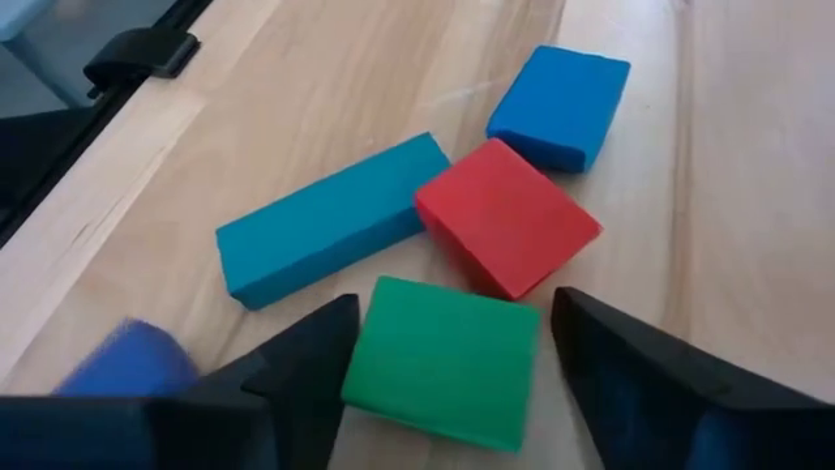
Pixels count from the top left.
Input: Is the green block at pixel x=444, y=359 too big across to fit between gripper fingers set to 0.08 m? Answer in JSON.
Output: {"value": false}
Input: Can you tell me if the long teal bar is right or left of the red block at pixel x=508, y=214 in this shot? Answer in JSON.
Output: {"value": "left"}
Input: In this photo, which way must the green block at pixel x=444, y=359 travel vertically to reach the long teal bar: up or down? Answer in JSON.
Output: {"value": "up"}
